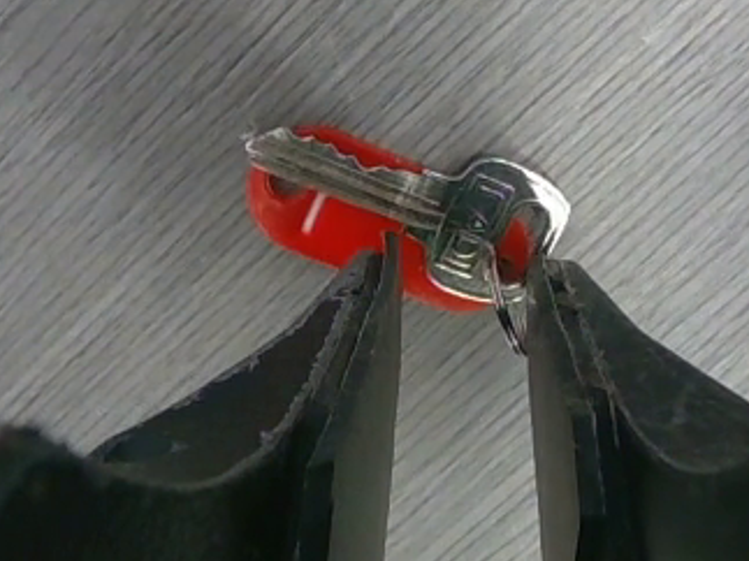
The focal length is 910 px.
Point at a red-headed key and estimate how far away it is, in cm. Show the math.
Location: (330, 191)
Opposite edges: (249, 192), (550, 248)
Size in pixels = sqrt((550 - 249)^2 + (248 - 192)^2) = 306 px
Physical size ≈ 5.1 cm
Depth = focal length * physical size / size in pixels = 910 * 5.1 / 306 = 15.2 cm
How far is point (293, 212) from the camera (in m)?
0.147
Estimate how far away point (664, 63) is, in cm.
15.3
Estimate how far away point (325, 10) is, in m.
0.144
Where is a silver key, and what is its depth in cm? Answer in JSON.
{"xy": [457, 214], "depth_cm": 14.9}
